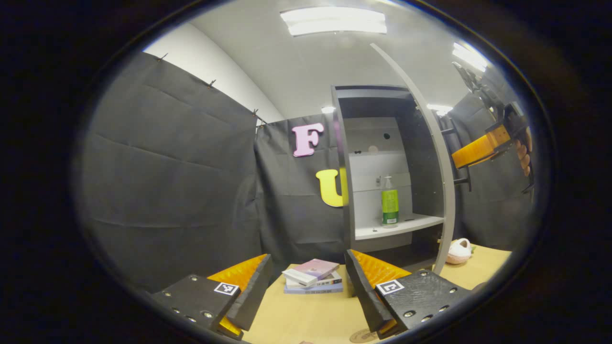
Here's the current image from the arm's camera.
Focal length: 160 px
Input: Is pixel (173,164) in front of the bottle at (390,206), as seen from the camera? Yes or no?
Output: No.
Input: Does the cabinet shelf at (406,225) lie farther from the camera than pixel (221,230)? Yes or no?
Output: No.
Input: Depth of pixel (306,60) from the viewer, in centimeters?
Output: 182.2 centimeters.
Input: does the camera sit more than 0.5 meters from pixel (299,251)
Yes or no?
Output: Yes.
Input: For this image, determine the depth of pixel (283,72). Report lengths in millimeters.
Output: 2109 millimeters.
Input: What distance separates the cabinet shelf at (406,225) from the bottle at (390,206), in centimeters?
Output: 10.9 centimeters.
